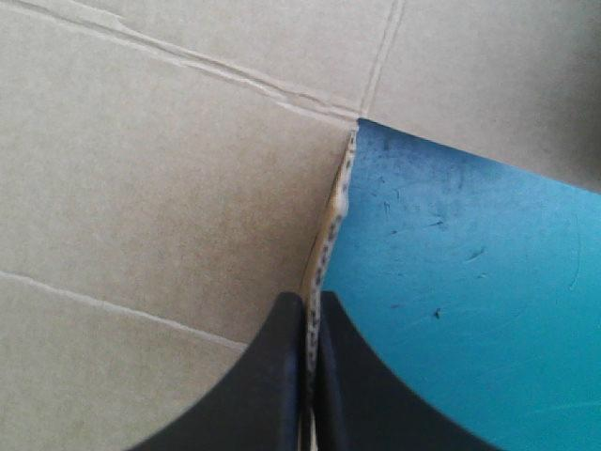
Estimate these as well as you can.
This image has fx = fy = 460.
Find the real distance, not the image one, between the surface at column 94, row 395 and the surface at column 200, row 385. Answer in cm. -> It's about 4.8 cm.
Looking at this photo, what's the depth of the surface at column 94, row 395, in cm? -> Around 21.2 cm.
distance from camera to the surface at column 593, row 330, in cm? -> 21.8 cm from the camera.
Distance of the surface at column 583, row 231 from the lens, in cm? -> Estimated at 21.1 cm.
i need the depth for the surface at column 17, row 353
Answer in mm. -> The camera is 208 mm from the surface at column 17, row 353.
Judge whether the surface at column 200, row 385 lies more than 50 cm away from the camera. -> No
